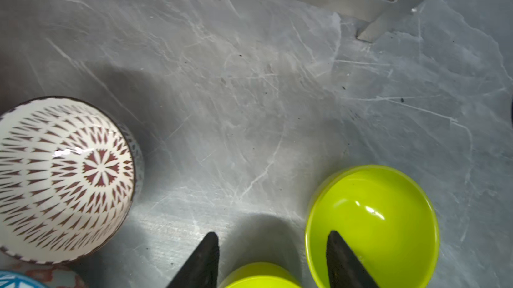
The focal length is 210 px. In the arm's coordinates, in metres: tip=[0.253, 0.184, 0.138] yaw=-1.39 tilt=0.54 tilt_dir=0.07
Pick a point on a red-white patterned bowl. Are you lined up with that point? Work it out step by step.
Red-white patterned bowl: pixel (57, 170)
Where the gripper would land: (266, 183)
Gap right in the picture ≈ -0.194 m
Gap up in the picture ≈ 0.017 m
Picture right, in the arm's axes = (cos(yaw), sin(yaw)) = (cos(-1.39), sin(-1.39)) = (0.180, -0.984)
Picture up, in the arm's axes = (-sin(yaw), cos(yaw)) = (0.984, 0.180)
Move = gap right * picture right + gap up * picture up = -0.194 * (0.180, -0.984) + 0.017 * (0.984, 0.180) = (-0.018, 0.194) m
Target = tip + move = (0.253, 0.184) + (-0.018, 0.194) = (0.235, 0.378) m
Length of the move = sqrt((-0.018)^2 + 0.194^2) = 0.195 m
Lined up (within 0.02 m)? 0.195 >= 0.02, so no
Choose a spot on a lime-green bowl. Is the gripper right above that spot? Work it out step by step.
Lime-green bowl: pixel (370, 203)
Where the gripper would land: (266, 183)
Gap right in the picture ≈ 0.109 m
Gap up in the picture ≈ -0.018 m
Picture right, in the arm's axes = (cos(yaw), sin(yaw)) = (cos(-1.39), sin(-1.39)) = (0.180, -0.984)
Picture up, in the arm's axes = (-sin(yaw), cos(yaw)) = (0.984, 0.180)
Move = gap right * picture right + gap up * picture up = 0.109 * (0.180, -0.984) + (-0.018) * (0.984, 0.180) = (0.002, -0.110) m
Target = tip + move = (0.253, 0.184) + (0.002, -0.110) = (0.255, 0.074) m
Length of the move = sqrt(0.002^2 + (-0.110)^2) = 0.110 m
Lined up (within 0.02 m)? 0.110 >= 0.02, so no
